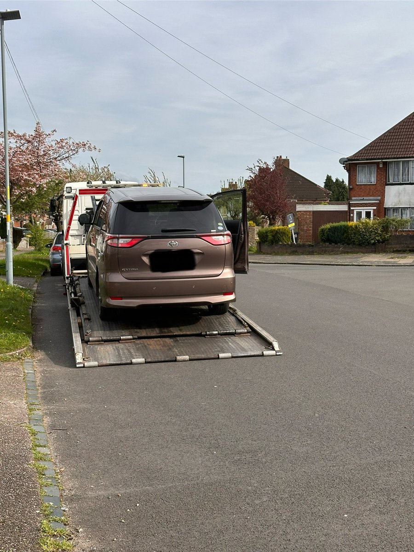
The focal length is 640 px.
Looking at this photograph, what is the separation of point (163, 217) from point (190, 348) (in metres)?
1.79

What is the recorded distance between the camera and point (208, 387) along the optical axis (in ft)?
21.4

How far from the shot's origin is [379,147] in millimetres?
40031

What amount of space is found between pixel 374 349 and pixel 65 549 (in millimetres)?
5792

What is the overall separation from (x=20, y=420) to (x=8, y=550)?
2.24 meters

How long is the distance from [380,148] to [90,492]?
1534 inches

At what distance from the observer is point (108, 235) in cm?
836

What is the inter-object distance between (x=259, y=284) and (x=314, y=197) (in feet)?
166

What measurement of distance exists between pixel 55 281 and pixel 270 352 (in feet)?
39.1

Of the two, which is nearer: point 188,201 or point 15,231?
point 188,201

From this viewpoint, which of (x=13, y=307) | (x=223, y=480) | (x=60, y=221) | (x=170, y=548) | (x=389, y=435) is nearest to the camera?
(x=170, y=548)

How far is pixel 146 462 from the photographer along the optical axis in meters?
4.54

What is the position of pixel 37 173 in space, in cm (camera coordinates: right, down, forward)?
(-905, -546, 3391)

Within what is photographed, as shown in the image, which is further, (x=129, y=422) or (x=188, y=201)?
(x=188, y=201)

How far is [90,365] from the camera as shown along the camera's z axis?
7.39m

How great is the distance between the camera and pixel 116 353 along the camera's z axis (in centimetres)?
780

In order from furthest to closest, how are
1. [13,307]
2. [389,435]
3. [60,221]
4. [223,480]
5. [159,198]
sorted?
[60,221] → [13,307] → [159,198] → [389,435] → [223,480]

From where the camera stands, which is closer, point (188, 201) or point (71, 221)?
point (188, 201)

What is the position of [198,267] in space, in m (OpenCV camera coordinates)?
(-0.12, -0.12, 8.37)

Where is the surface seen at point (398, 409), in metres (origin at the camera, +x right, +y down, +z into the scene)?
(1.72, 1.20, 5.71)

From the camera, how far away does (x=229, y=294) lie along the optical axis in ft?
28.3

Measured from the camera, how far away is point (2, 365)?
7.34 meters

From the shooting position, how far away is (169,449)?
4793 millimetres
